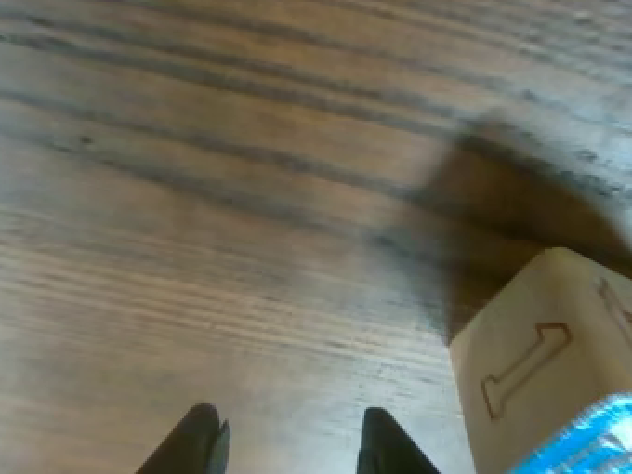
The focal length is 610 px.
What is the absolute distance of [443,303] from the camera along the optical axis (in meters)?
0.110

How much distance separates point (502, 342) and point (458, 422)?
0.037m

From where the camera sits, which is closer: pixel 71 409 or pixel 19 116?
pixel 19 116

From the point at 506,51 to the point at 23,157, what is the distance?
7.3 centimetres

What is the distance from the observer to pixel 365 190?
95 mm

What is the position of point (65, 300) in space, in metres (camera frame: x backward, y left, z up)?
(-0.110, 0.046, -0.012)

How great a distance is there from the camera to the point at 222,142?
90 mm

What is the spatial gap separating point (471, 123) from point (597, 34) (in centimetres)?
2.0

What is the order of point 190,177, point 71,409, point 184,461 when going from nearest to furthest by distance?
point 184,461
point 190,177
point 71,409

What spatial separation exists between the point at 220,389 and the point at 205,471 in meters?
0.043

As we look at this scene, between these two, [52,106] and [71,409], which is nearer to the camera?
[52,106]

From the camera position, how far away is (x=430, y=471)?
0.073m

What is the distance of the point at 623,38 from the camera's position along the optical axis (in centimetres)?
8.1

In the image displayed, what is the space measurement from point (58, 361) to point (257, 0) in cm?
8.3

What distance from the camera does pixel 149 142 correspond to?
0.090 metres

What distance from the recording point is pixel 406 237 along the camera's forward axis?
0.101 m

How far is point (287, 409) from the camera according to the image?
5.06 inches

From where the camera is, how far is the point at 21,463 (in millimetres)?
142

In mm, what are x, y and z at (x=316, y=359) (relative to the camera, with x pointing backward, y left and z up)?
(-119, 0, -24)

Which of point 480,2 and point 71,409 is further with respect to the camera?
point 71,409

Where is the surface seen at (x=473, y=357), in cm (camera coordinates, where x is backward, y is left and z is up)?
(-10.7, -2.7, -2.1)

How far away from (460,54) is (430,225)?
29 mm

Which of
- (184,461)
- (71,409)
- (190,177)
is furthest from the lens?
(71,409)
